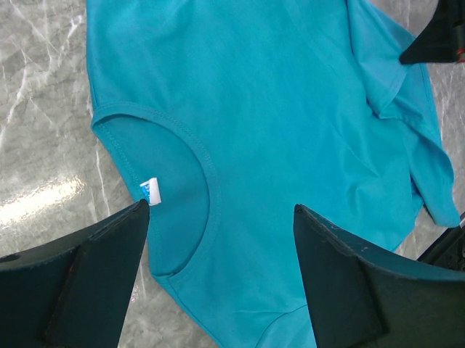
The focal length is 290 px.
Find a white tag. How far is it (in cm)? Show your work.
Location: (150, 190)
Edge pixels: (147, 180), (158, 203)
Size in the image = √((158 − 147)² + (203 − 180)²) = 25 px
Real size ≈ 2.5 cm
Depth = focal length × real size ÷ size in the image = 290 × 2.5 ÷ 25 = 29.0 cm
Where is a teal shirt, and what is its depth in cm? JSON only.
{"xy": [260, 108], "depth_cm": 34.8}
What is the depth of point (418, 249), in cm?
45.1
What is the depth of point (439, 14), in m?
0.361
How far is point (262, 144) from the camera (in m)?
0.344
